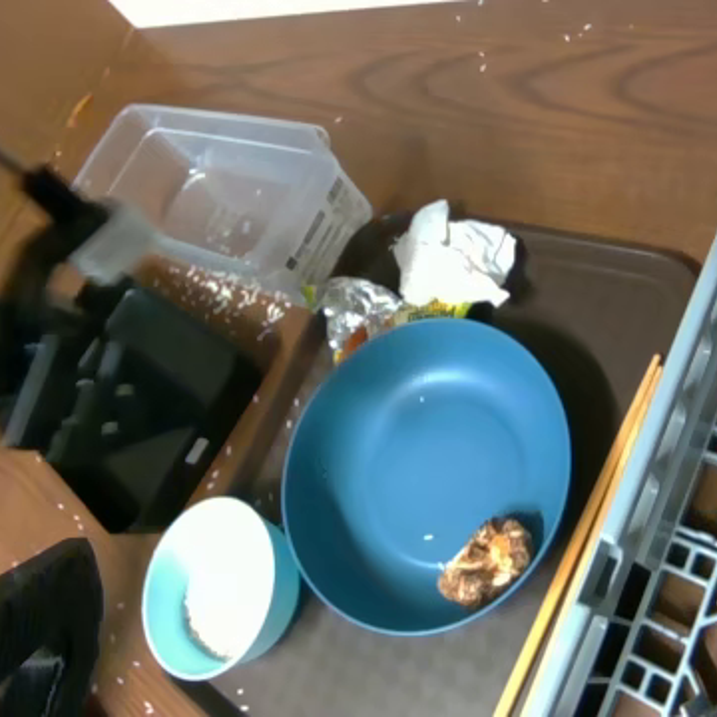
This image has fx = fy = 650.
Q1. how far ahead of the gripper tips is the white tissue along its axis
A1. around 40.0 centimetres

Q2. Sideways move to line up with the blue plate seen at (431, 445), please.
A2. 0.4 centimetres to the right

Q3. what's the forward distance to the blue plate seen at (431, 445) from the fingertips along the gripper's axis
A3. around 31.9 centimetres

Q4. how far sideways is the white tissue from the tool tip
A4. 2.3 centimetres to the right

